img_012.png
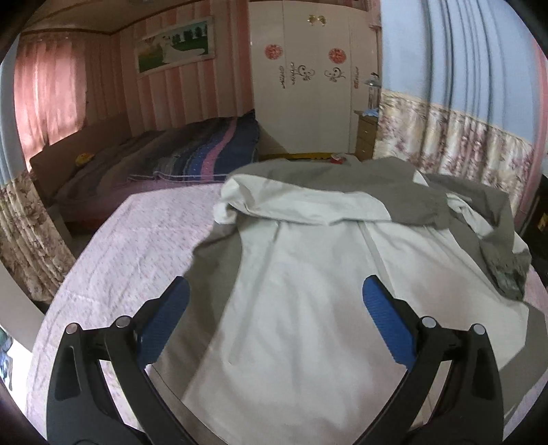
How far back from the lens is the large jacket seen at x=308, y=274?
27 cm
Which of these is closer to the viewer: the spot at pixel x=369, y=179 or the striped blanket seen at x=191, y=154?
The spot at pixel x=369, y=179
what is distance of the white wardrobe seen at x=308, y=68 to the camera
202 cm
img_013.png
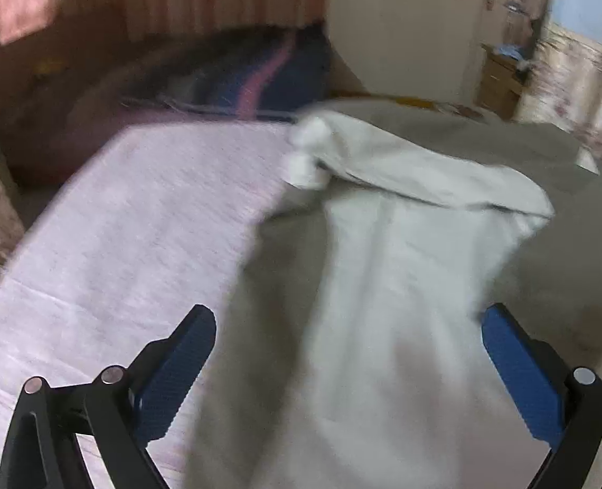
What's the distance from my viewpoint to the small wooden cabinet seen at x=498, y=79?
149 cm
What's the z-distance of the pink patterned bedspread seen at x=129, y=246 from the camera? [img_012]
34 cm
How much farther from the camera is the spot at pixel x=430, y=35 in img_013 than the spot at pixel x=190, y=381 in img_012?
185 cm
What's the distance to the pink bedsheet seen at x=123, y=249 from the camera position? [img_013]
31 cm
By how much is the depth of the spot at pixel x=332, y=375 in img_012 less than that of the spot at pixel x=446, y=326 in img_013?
7 cm
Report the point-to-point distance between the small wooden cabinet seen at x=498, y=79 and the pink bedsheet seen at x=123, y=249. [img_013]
203 cm
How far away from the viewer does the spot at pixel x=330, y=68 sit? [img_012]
200 cm
